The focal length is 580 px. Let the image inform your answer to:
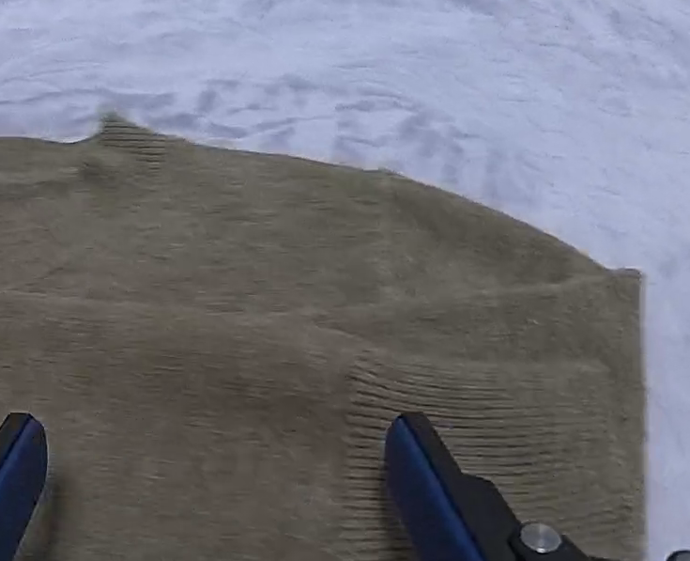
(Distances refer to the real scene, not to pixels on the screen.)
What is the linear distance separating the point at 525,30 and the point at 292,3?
12.6cm

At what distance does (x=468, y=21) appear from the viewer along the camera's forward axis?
0.912 ft

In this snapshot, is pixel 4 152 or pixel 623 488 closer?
pixel 623 488

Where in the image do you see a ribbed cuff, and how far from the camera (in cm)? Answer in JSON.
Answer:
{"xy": [499, 412], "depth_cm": 13.9}

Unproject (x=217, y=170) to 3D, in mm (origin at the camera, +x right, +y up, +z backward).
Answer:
(-42, 37, -186)

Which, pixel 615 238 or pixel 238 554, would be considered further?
pixel 615 238

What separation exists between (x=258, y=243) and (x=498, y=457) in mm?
93

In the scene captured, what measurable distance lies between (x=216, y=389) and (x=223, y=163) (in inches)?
3.34

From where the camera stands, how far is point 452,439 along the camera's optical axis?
0.440ft

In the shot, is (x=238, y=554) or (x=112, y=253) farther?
(x=112, y=253)

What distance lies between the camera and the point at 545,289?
160 mm

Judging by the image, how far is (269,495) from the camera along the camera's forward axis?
4.84 inches

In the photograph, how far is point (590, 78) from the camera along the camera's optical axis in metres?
0.267

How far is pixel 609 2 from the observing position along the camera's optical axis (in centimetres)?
32.1

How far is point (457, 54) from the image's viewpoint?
0.259 m

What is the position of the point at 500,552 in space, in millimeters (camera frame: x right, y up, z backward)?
(25, -39, -77)

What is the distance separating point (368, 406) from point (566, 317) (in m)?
0.065

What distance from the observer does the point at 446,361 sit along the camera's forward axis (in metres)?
0.146
